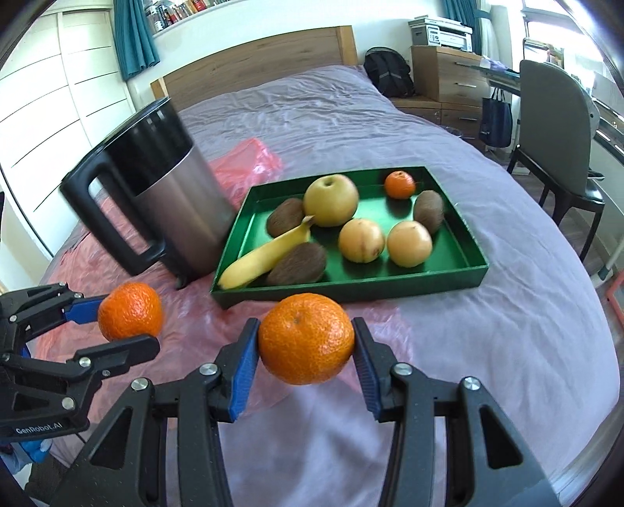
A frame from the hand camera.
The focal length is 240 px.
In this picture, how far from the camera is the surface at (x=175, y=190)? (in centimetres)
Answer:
23.7 cm
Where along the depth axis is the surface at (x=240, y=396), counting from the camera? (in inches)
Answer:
2.8 in
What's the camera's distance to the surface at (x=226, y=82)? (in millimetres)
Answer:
1309 mm
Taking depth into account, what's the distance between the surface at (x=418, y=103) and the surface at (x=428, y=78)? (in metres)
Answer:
0.271 m
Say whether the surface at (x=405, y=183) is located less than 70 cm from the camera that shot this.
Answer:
Yes
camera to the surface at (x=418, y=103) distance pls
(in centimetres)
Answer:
117.6 cm
